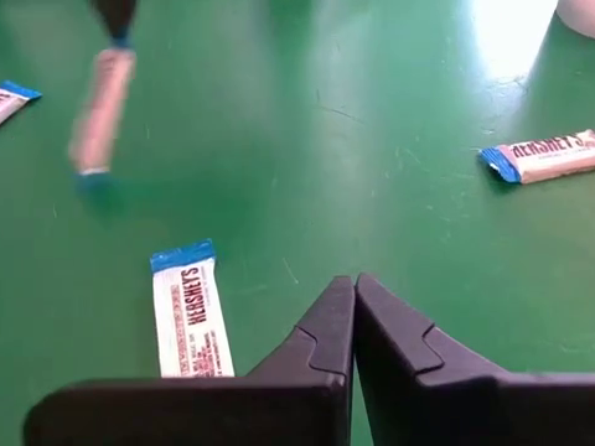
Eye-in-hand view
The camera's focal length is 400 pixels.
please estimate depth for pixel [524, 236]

~221mm

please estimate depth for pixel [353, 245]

~221mm

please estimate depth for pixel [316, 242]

~224mm

